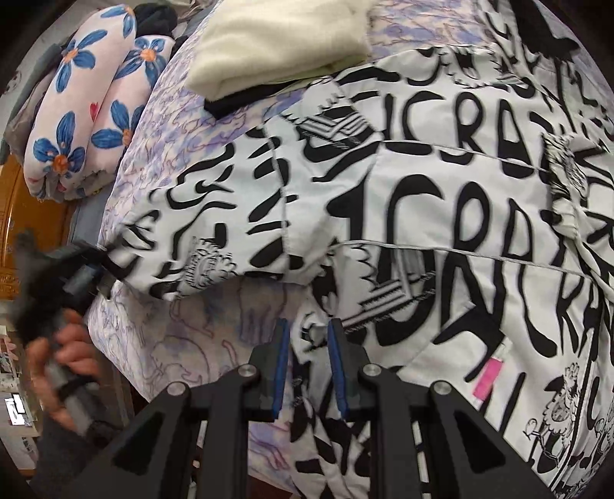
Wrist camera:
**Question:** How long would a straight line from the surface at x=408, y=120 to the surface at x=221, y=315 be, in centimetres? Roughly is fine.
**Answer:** about 29cm

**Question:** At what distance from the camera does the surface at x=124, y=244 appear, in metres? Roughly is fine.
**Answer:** about 0.20m

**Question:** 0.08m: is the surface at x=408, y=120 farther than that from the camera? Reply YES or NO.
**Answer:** YES

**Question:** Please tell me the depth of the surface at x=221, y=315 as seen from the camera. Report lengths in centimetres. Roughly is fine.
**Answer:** about 24cm

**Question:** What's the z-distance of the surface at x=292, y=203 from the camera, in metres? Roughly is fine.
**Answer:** about 0.20m

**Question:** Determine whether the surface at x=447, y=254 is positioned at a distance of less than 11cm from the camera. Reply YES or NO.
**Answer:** NO

